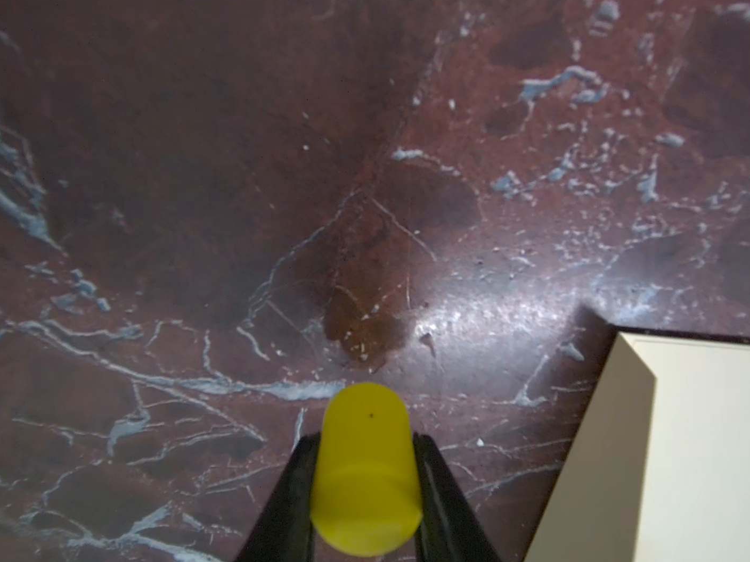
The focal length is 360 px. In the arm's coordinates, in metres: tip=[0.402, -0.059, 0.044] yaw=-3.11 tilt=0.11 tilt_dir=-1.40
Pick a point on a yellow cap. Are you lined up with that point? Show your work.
Yellow cap: pixel (365, 470)
Where the gripper would land: (363, 449)
Error right in the image ≈ 0.000 m
Error up in the image ≈ 0.011 m, ignoring height (the point only appears below the landing spot because of the viewpoint)
Image right, in the arm's axes = (cos(yaw), sin(yaw)) = (cos(-3.11), sin(-3.11)) = (-1.000, -0.032)
Image up, in the arm's axes = (-sin(yaw), cos(yaw)) = (0.032, -1.000)
Move = error right × image right + error up × image up = 0.000 × (-1.000, -0.032) + 0.011 × (0.032, -1.000) = (0.000, -0.011) m
Target = tip + move = (0.402, -0.059) + (0.000, -0.011) = (0.402, -0.070) m
Length of the move = √(0.000² + (-0.011)²) = 0.011 m
Lined up (within 0.02 m)? 0.011 < 0.02, so yes
